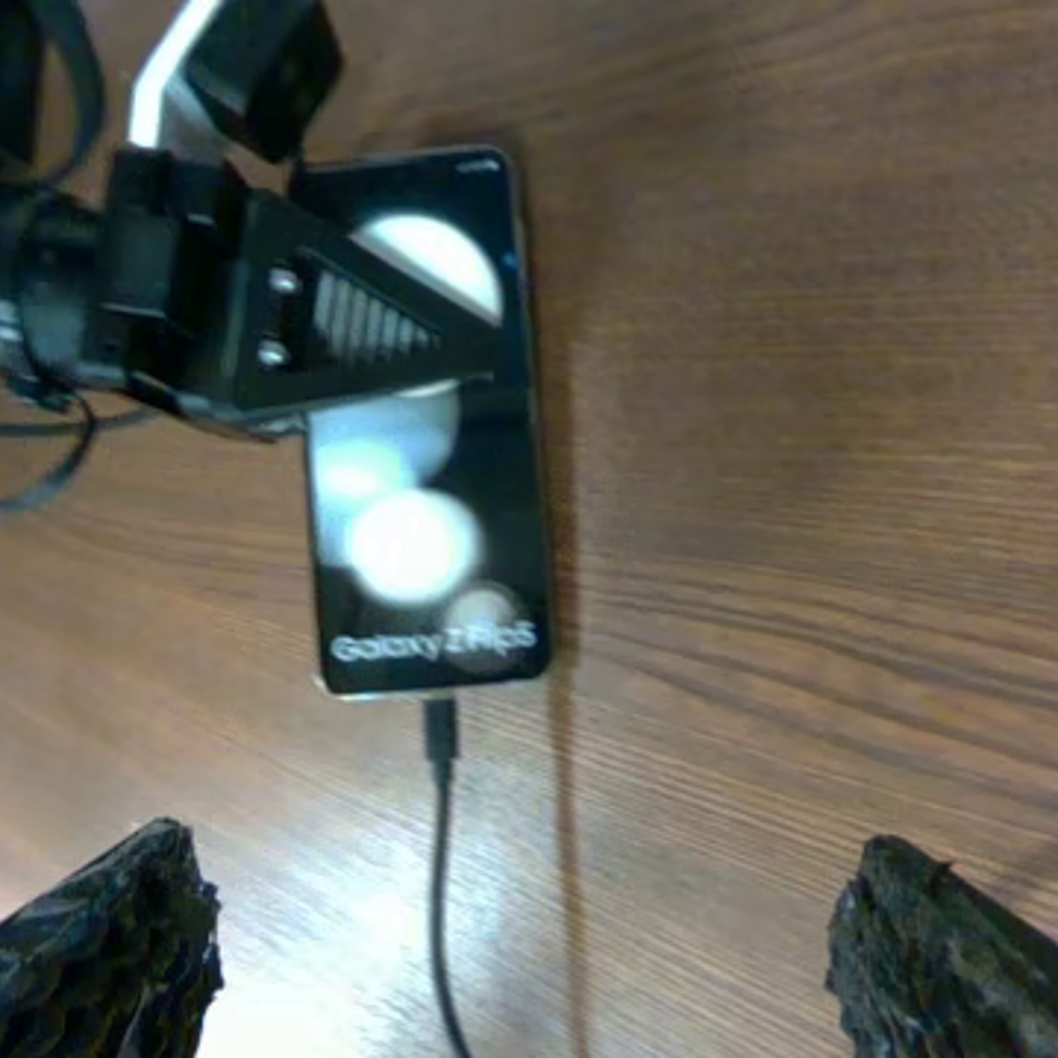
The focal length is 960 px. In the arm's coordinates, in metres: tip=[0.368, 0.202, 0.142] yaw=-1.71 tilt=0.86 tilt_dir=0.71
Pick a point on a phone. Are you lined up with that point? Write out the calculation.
Phone: pixel (433, 559)
Spot straight below the gripper: (992, 739)
Error right in the image ≈ -0.148 m
Error up in the image ≈ 0.043 m
Image right, in the arm's axes = (cos(yaw), sin(yaw)) = (cos(-1.71), sin(-1.71)) = (-0.139, -0.990)
Image up, in the arm's axes = (-sin(yaw), cos(yaw)) = (0.990, -0.139)
Move = error right × image right + error up × image up = -0.148 × (-0.139, -0.990) + 0.043 × (0.990, -0.139) = (0.063, 0.141) m
New position = tip + move = (0.368, 0.202) + (0.063, 0.141) = (0.431, 0.343) m
Distance to move = √(0.063² + 0.141²) = 0.154 m
Lined up (within 0.02 m)? 0.154 ≥ 0.02, so no
